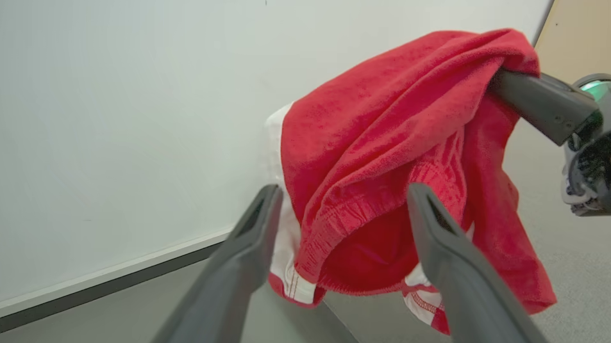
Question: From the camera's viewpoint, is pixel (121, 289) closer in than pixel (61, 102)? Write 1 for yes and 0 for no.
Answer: 0

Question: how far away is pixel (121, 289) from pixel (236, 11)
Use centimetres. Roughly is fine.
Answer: 63 cm.

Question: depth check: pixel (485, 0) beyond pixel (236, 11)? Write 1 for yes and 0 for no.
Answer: 1

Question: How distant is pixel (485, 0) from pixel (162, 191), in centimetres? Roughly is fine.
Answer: 118 cm.

